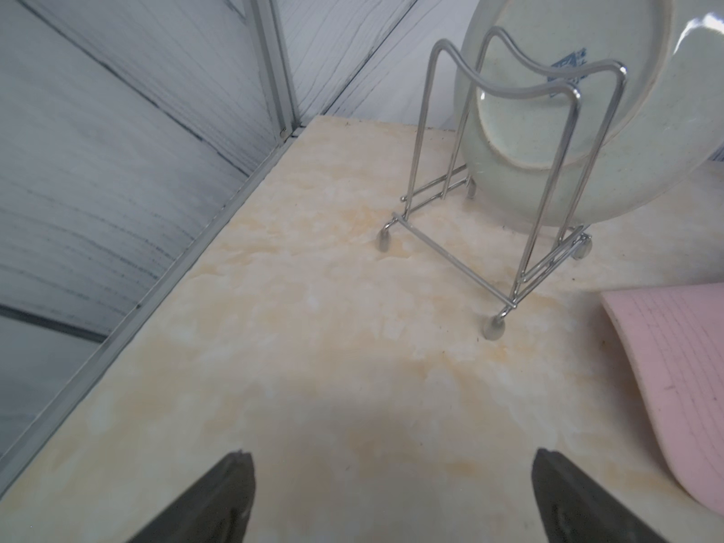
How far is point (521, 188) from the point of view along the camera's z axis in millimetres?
202

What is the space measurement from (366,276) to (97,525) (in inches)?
7.26

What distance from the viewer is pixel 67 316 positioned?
0.777ft

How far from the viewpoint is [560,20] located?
0.161 meters

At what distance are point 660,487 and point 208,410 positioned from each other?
23.9 centimetres

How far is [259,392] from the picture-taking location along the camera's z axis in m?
0.177

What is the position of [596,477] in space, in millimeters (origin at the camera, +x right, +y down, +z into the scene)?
(119, 98, 140)

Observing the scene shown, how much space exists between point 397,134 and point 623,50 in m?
0.263

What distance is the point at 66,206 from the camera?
22.8 centimetres

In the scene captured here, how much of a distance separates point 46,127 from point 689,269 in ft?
1.557

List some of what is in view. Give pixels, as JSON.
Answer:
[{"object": "plate", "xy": [598, 108]}]

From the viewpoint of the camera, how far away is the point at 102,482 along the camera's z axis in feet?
0.497

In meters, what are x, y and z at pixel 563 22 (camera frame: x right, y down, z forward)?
(0.107, -0.124, 0.161)

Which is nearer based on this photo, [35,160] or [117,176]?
[35,160]

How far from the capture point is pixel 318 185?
30.9cm

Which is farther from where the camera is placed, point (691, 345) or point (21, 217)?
point (21, 217)

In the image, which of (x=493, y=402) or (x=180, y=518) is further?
(x=493, y=402)

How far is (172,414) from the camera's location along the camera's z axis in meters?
0.171
